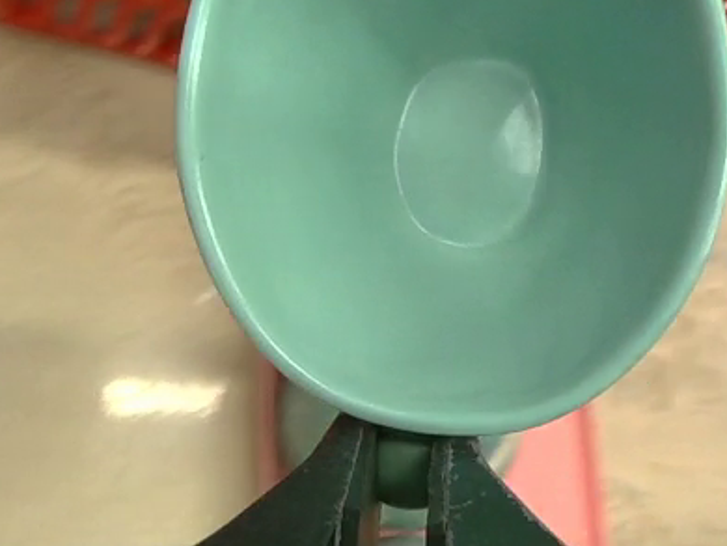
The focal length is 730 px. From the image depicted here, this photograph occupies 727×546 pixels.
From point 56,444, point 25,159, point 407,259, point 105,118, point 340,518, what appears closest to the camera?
point 340,518

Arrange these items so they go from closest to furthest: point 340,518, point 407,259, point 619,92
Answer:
point 340,518
point 619,92
point 407,259

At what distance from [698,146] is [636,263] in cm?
2.1

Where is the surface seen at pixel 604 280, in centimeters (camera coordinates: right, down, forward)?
(4.1, 0.1, 12.0)

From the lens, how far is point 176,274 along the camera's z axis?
0.352 m

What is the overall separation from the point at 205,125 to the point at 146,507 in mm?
241

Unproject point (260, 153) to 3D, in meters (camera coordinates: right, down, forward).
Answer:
(-0.018, -0.021, 0.133)

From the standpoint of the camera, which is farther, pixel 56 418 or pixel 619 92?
pixel 56 418

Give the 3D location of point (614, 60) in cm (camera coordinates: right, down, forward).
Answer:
(4.4, -3.7, 12.3)

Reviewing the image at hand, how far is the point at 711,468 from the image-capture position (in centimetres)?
51.5

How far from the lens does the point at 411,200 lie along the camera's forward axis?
0.520 feet

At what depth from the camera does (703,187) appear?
0.104 m

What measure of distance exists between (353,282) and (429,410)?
0.110ft

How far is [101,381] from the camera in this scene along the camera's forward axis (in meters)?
0.323

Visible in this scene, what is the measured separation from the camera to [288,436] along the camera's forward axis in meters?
0.328

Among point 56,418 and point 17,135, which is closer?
point 56,418

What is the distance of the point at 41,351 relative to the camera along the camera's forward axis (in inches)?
12.39

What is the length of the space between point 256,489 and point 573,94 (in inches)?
10.33

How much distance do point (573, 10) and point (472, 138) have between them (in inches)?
1.41

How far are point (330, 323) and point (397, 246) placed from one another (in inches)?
1.11

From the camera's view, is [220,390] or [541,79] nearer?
[541,79]

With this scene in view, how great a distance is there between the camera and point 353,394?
4.69 inches

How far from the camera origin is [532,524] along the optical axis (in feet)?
0.272
